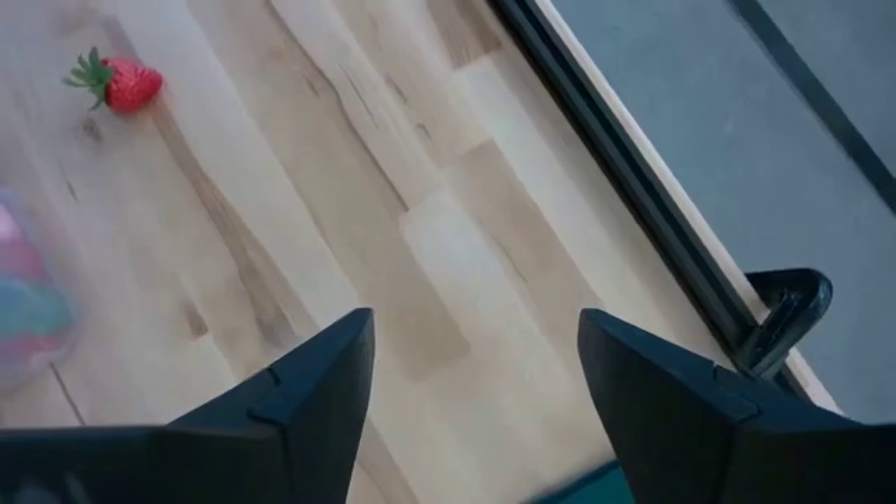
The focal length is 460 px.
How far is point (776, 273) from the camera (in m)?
0.31
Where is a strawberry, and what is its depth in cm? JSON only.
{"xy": [122, 83], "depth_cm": 27.5}
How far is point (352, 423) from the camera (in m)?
0.08
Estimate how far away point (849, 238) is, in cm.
126.9
